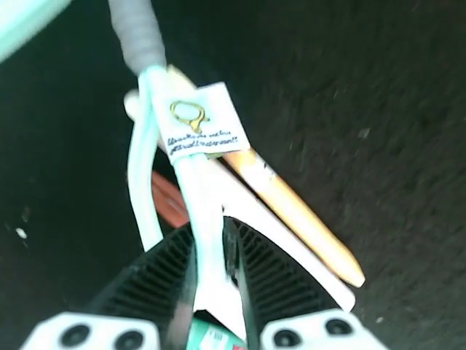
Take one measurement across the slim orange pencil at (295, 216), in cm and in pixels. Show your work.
Physical span ≈ 1.4 cm
Edges: (287, 225), (307, 205)
Span in the image = sqrt((307 - 287)^2 + (225 - 205)^2) = 28 px
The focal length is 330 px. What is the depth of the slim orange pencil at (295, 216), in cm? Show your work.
Depth = focal length * physical span / span in the image = 330 * 1.4 / 28 = 16.5 cm
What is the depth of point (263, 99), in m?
0.154
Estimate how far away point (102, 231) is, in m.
0.165
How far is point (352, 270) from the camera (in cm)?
16.4
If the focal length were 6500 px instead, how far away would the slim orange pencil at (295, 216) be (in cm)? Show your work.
Depth = focal length * physical span / span in the image = 6500 * 1.4 / 28 = 325.0 cm
